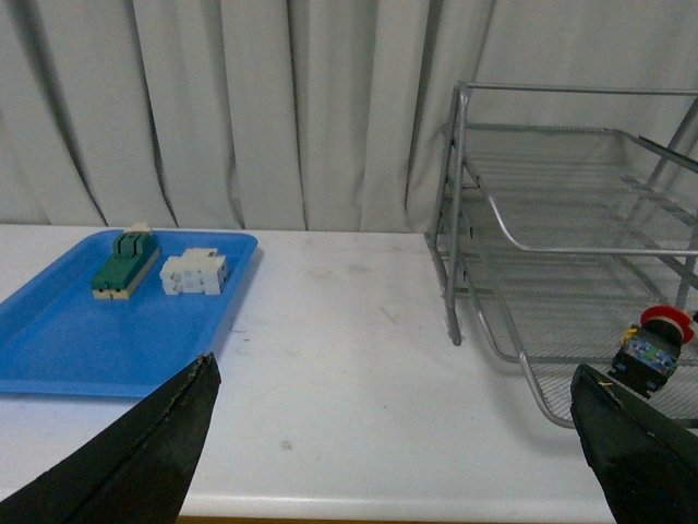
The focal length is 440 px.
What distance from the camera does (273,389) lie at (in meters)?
0.442

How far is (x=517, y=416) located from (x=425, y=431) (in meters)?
0.094

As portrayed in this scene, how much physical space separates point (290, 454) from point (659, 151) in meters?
0.595

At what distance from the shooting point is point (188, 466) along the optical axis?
0.284 ft

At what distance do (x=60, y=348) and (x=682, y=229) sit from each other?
70.8 cm

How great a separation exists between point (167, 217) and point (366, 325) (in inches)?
16.70

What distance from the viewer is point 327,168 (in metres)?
0.682

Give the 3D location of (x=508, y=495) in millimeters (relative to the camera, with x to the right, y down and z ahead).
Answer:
(130, 184, 350)

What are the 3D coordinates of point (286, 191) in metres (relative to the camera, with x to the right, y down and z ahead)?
(-0.101, -0.124, 0.707)

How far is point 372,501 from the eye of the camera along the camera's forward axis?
13.54 inches

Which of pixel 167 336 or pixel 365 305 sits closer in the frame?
pixel 167 336

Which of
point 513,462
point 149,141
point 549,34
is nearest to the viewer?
point 513,462

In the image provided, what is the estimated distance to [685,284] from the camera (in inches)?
19.60

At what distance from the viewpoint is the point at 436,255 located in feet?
2.208

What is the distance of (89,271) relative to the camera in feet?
2.043

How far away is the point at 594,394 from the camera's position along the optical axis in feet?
0.295

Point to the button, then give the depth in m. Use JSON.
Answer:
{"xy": [652, 352], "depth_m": 0.315}

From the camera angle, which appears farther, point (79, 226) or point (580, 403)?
point (79, 226)
